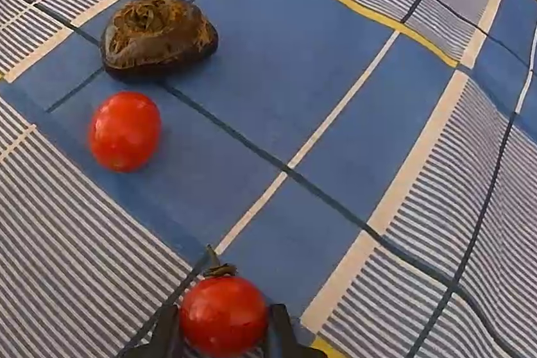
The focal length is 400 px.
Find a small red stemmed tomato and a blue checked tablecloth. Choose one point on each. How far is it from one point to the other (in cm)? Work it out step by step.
Small red stemmed tomato: pixel (224, 316), depth ~ 10.6 cm
Blue checked tablecloth: pixel (358, 20), depth ~ 17.8 cm
Gap in the image plane ~ 14.6 cm
Depth gap = 17.8 - 10.6 = 7.2 cm
Distance = sqrt(gap in the image plane**2 + depth gap**2) = sqrt(14.6**2 + 7.2**2) = 16.3 cm
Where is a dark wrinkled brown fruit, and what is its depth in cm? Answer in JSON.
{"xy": [158, 39], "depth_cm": 14.5}
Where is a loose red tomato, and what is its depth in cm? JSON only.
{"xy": [124, 130], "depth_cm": 13.1}
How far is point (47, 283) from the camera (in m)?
0.13
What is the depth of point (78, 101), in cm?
15.9
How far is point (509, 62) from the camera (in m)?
0.17
